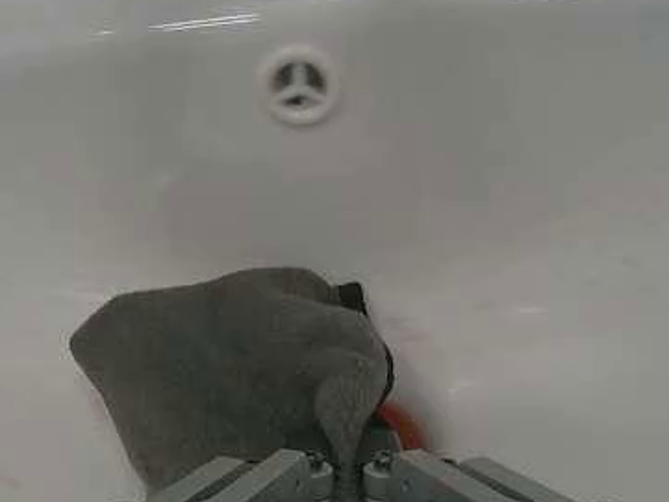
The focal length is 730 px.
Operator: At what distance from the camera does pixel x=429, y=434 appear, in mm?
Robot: 261 millimetres
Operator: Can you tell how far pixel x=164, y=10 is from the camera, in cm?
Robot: 25.6 centimetres
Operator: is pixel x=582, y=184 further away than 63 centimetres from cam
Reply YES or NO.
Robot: NO
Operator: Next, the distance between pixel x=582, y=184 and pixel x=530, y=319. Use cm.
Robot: 5.3 centimetres
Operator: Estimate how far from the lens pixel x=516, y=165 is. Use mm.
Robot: 261 millimetres
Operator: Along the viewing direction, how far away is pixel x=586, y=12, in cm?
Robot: 23.4 centimetres
